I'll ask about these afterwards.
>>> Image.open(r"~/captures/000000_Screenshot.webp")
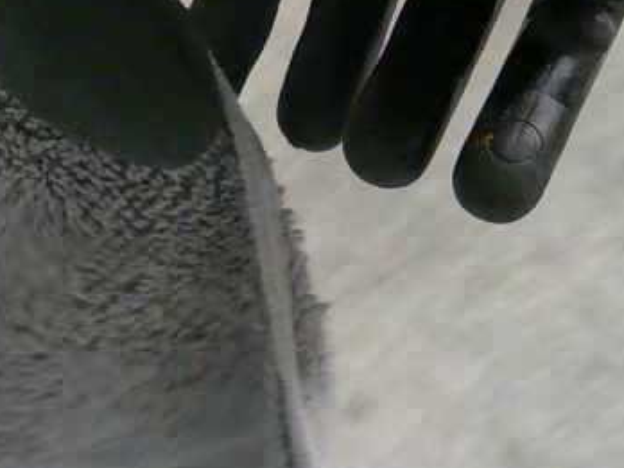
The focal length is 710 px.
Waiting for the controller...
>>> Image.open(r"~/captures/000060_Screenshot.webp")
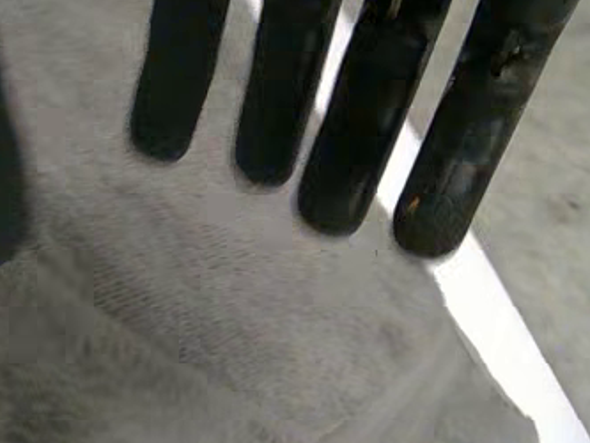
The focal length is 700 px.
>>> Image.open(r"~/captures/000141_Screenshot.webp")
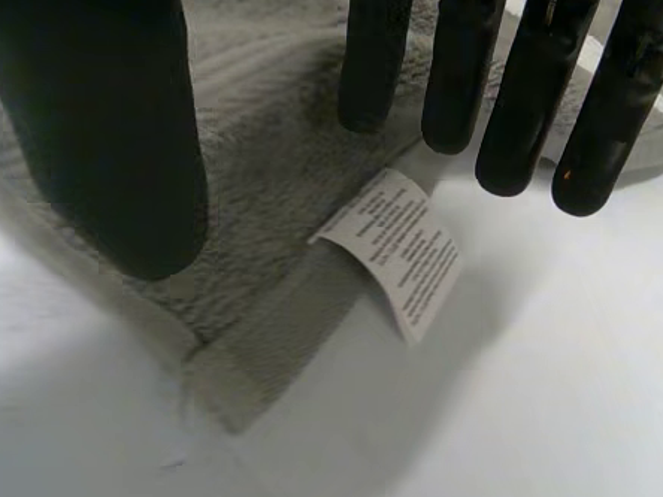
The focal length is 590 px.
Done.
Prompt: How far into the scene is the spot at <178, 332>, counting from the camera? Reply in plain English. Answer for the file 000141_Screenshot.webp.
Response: I'd say 134 mm.

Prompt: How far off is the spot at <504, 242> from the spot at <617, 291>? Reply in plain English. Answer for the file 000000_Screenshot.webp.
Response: 100 mm or so.

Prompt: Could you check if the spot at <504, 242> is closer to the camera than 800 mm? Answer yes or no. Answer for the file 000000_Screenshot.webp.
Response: yes

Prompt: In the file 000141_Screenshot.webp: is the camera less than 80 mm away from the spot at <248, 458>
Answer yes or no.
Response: no

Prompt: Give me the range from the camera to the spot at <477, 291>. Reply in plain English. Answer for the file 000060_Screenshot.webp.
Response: It's roughly 559 mm from the lens.

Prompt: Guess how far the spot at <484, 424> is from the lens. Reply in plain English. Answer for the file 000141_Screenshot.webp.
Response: Approximately 156 mm.

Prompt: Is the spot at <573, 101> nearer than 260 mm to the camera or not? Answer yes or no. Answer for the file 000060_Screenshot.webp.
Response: no

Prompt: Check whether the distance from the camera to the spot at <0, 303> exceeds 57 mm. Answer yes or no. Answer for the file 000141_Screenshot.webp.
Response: yes

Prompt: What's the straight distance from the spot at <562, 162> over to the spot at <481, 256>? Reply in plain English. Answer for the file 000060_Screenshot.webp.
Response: Somewhere around 96 mm.

